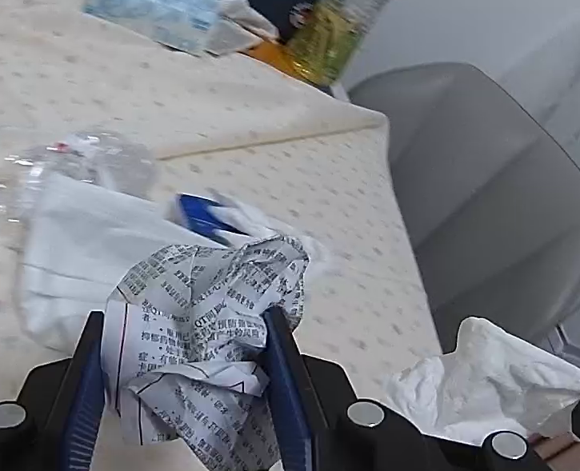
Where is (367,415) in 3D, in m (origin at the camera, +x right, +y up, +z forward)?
(0.015, -0.031, 0.081)

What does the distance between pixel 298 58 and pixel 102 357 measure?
2.075ft

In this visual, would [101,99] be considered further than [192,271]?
Yes

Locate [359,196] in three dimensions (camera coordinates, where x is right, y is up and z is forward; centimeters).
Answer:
(7.1, 3.9, 49.6)

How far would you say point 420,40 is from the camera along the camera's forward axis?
1.084m

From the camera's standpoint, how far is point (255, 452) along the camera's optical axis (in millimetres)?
107

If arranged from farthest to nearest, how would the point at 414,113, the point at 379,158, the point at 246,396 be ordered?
the point at 414,113 → the point at 379,158 → the point at 246,396

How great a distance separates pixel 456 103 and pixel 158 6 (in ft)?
1.641

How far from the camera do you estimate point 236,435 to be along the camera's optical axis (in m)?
0.105

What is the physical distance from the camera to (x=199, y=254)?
0.111m

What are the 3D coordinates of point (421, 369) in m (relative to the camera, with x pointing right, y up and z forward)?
(0.050, -0.049, 0.174)

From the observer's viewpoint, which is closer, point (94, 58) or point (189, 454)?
point (189, 454)

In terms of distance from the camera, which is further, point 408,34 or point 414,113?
point 408,34

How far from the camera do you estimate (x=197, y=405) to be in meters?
0.101

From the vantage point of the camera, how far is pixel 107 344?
10.1cm

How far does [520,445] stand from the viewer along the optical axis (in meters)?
0.076

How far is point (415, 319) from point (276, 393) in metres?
0.323

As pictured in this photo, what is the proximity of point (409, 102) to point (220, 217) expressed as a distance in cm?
54.0

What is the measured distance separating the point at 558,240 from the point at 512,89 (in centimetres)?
71.8

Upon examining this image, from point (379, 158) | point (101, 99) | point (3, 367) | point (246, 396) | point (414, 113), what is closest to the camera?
point (246, 396)

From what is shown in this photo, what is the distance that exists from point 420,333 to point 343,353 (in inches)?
3.99

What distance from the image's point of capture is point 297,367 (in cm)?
9.7

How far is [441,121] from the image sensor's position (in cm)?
74.4
